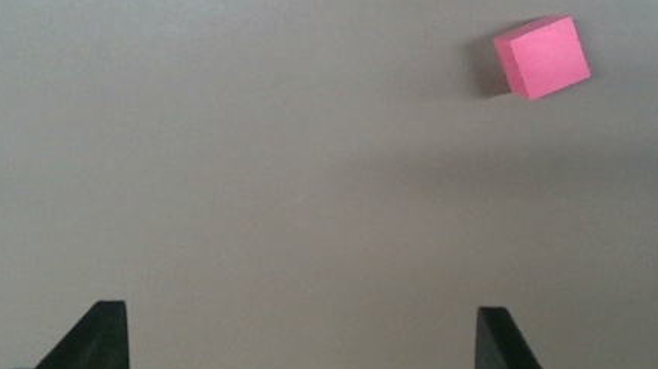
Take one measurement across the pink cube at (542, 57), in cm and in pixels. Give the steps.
Physical size ≈ 6.6 cm
Edges: (530, 23), (555, 91)
Size in the image = √((555 − 530)² + (91 − 23)²) = 72 px
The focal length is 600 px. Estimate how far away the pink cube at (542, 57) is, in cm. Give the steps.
Depth = focal length × physical size ÷ size in the image = 600 × 6.6 ÷ 72 = 55.0 cm
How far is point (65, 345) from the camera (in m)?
0.12
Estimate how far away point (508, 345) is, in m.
0.13
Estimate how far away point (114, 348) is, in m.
0.14
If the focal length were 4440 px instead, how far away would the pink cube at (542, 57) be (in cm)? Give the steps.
Depth = focal length × physical size ÷ size in the image = 4440 × 6.6 ÷ 72 = 407.0 cm
